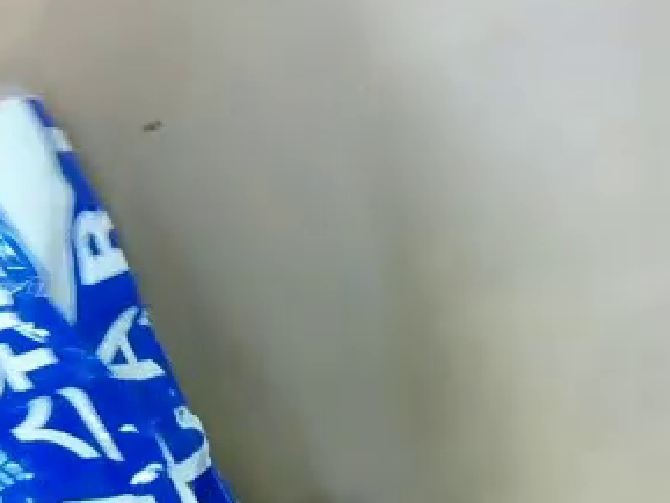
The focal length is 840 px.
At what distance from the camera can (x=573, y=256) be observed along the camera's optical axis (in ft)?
0.515

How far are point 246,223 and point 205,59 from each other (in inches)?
1.23

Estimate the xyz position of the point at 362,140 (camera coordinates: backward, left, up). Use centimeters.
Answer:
(-15.2, -0.5, 2.0)

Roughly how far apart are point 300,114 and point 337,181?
0.046 ft

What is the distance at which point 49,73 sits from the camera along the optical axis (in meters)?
0.148

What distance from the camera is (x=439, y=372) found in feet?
0.527

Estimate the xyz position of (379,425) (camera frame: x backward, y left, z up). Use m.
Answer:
(-0.163, -0.009, -0.034)

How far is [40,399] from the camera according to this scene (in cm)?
11.6

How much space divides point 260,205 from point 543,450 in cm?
7.5

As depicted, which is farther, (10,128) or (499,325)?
(499,325)

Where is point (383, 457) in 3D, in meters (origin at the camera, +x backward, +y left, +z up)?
(-0.164, -0.010, -0.041)

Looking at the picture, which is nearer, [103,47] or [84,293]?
[84,293]

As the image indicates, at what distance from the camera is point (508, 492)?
0.166 meters

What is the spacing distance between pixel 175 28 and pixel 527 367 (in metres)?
0.092

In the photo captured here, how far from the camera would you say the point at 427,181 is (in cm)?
15.4

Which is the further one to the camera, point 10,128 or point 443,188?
point 443,188

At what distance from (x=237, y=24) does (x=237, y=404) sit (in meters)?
0.072

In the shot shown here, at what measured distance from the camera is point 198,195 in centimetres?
15.3

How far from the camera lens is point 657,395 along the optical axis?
6.40 inches

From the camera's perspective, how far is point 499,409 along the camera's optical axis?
162mm

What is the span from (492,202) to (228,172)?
0.160ft
